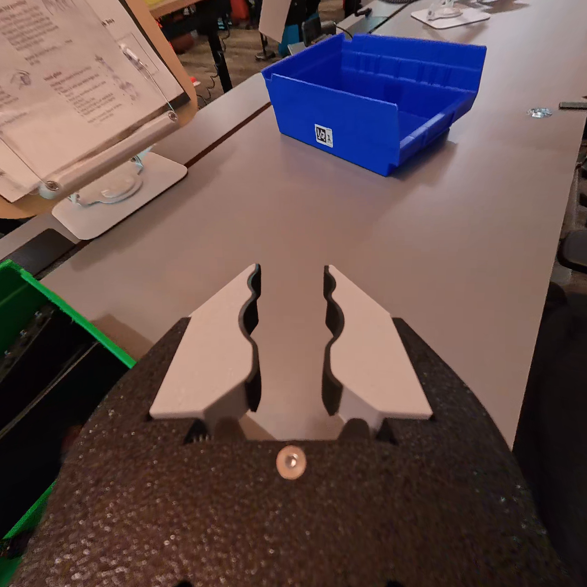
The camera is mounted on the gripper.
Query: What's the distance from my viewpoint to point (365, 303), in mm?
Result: 103mm
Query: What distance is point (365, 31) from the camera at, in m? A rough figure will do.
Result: 0.82m
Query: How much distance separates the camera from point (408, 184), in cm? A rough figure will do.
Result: 38cm
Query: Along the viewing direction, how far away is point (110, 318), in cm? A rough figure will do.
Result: 31cm
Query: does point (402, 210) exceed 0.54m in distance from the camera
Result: no
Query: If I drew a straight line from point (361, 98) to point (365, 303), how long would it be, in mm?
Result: 349mm
